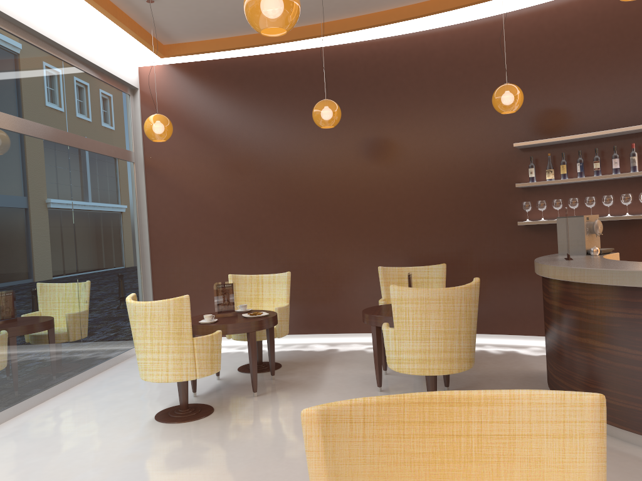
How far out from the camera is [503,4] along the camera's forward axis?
628 cm

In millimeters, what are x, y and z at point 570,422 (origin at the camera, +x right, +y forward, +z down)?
(607, 1351, 443)

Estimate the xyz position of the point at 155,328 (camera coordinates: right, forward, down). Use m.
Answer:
(-1.26, 4.22, 0.67)

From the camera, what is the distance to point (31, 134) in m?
5.23

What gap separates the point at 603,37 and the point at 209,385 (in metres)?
5.36

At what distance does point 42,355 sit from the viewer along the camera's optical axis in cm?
522

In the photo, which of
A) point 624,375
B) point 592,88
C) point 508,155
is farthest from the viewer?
point 508,155

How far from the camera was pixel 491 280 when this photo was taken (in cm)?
654

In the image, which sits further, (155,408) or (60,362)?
(60,362)

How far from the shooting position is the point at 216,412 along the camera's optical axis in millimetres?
4584

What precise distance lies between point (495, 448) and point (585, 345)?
8.60ft

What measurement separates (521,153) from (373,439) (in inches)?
218

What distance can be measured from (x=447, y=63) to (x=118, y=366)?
530 cm

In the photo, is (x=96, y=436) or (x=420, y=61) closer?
(x=96, y=436)

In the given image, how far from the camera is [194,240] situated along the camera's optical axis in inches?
294

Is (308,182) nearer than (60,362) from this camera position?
No

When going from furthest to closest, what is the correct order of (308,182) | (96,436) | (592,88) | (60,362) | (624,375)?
(308,182) > (592,88) > (60,362) > (96,436) > (624,375)

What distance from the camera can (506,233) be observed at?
21.1ft

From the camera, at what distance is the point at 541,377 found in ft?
16.4

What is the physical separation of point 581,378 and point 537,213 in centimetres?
284

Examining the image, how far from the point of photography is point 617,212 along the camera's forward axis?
18.9 feet

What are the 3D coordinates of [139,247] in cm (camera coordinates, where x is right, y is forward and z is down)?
(-242, 742, 10)

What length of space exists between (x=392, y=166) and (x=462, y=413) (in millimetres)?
5650
